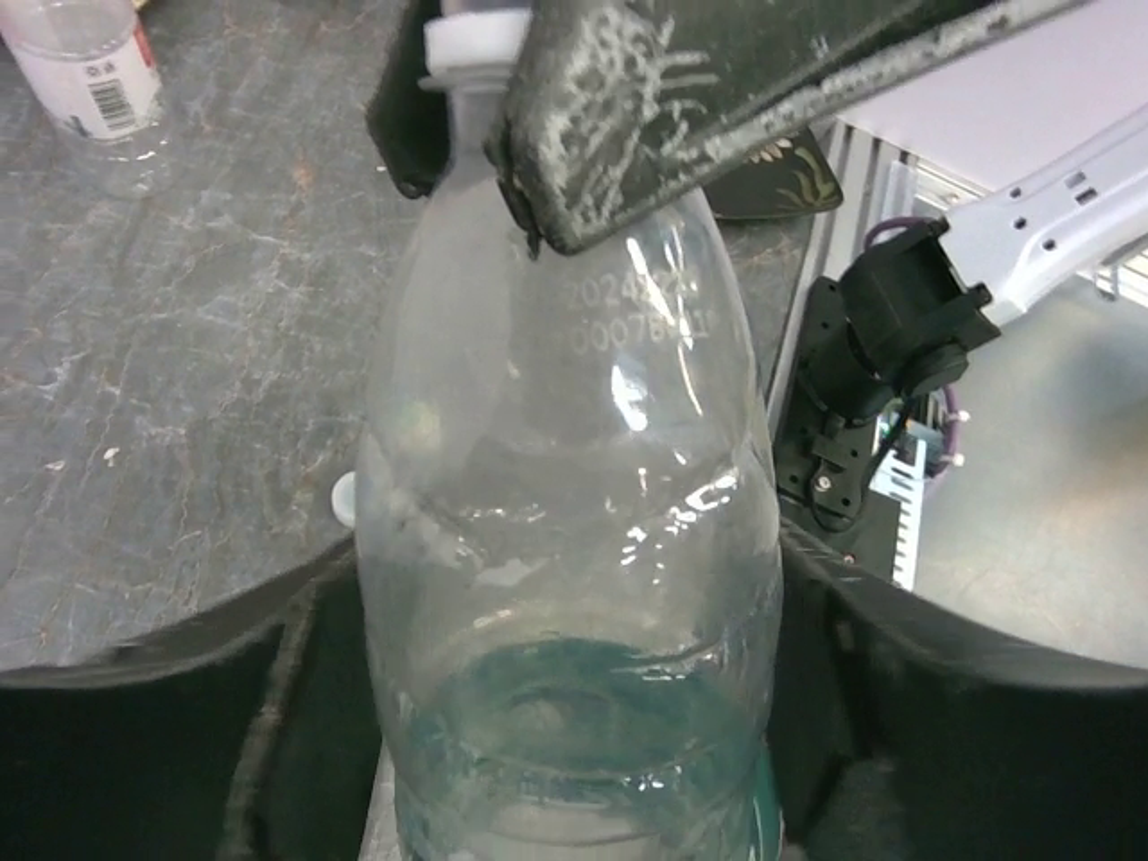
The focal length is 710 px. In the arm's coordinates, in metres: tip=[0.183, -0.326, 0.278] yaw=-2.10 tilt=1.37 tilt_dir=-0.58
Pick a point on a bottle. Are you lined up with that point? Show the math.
Bottle: at (81, 52)
Where the gripper would land if lowered vertically: (576, 520)
Offset right in the picture ≈ -0.231 m
Offset up in the picture ≈ 0.288 m
Picture right, in the arm's axes = (cos(yaw), sin(yaw)) = (cos(-2.10), sin(-2.10)) = (-0.505, -0.863)
Picture up, in the arm's axes = (-sin(yaw), cos(yaw)) = (0.863, -0.505)
Move = offset right * picture right + offset up * picture up = -0.231 * (-0.505, -0.863) + 0.288 * (0.863, -0.505) = (0.365, 0.054) m
Target = tip + move = (0.183, -0.326) + (0.365, 0.054) = (0.548, -0.272) m
Length of the move = sqrt(0.365^2 + 0.054^2) = 0.369 m
Lined up (within 0.02 m)? 0.369 >= 0.02, so no
